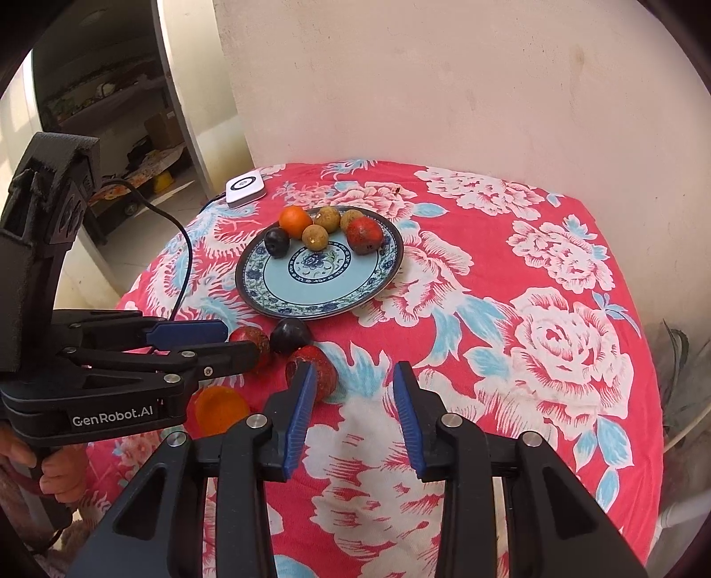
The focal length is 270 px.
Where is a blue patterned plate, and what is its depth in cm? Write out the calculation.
Location: (305, 283)
Opposite edges: (237, 287), (402, 243)
Apparent span = √((402 − 237)² + (287 − 243)²) = 171 px
Physical span ≈ 14.5 cm
Depth = focal length × physical span / apparent span = 270 × 14.5 / 171 = 22.9 cm
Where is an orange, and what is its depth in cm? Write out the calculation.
Location: (294, 219)
Opposite edges: (285, 230), (305, 210)
Apparent span = √((305 − 285)² + (230 − 210)²) = 28 px
Physical span ≈ 2.6 cm
Depth = focal length × physical span / apparent span = 270 × 2.6 / 28 = 25.1 cm
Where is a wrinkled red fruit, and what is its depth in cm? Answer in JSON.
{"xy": [327, 376], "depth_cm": 14.5}
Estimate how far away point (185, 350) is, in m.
0.115
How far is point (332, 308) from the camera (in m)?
0.197
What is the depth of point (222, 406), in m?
0.140
